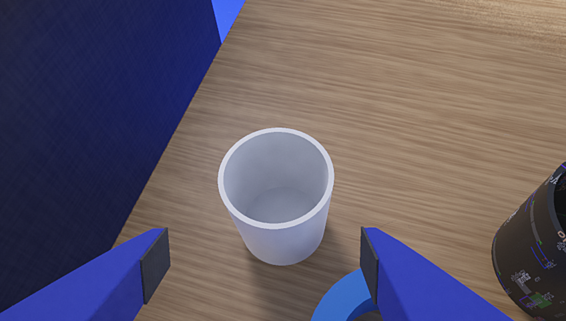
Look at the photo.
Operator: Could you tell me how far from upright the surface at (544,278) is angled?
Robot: 0°
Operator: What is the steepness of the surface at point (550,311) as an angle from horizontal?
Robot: 90°
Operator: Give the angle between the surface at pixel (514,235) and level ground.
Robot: 90°
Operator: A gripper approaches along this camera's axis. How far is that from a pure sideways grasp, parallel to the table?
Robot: 58°
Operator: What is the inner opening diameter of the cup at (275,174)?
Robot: 2.6 in
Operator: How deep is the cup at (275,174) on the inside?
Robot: 2.8 in
